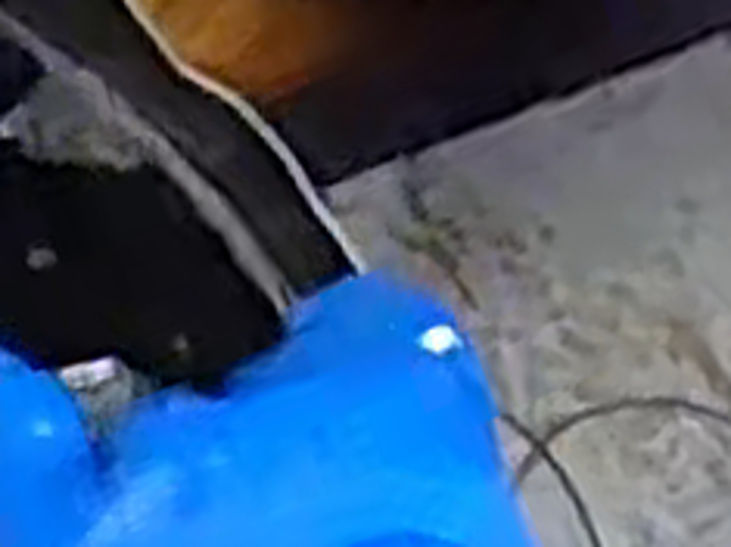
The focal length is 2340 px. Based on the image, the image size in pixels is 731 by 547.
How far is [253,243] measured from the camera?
22.22 inches

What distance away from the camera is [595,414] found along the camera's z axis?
0.926m

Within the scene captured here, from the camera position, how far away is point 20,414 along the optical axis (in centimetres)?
44.1

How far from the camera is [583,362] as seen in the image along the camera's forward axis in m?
0.933

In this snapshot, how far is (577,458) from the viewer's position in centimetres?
91.8

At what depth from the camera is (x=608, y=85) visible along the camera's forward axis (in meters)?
0.967

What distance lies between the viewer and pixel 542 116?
958mm

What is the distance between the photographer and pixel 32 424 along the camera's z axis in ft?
1.435

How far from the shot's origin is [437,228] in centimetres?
93.9
